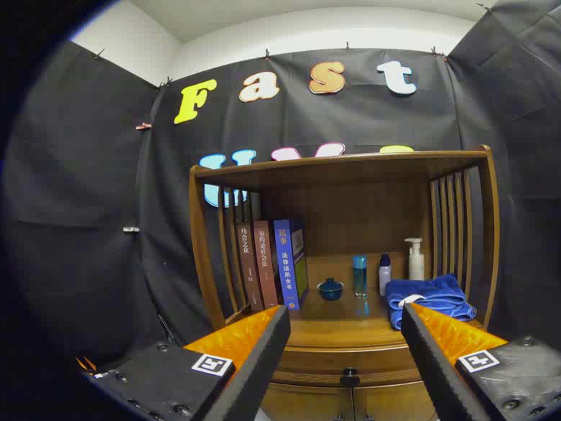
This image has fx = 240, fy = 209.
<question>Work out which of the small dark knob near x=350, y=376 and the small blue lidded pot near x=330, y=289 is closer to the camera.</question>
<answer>The small dark knob</answer>
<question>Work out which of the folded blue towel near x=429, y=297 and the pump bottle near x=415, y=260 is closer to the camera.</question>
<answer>The folded blue towel</answer>
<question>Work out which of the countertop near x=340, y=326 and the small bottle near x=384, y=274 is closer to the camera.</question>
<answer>The countertop</answer>
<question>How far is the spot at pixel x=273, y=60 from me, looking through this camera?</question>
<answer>116.9 cm</answer>
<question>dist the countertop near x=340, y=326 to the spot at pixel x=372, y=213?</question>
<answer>40.3 cm</answer>
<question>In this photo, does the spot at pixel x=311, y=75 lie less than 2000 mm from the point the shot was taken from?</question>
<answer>Yes</answer>
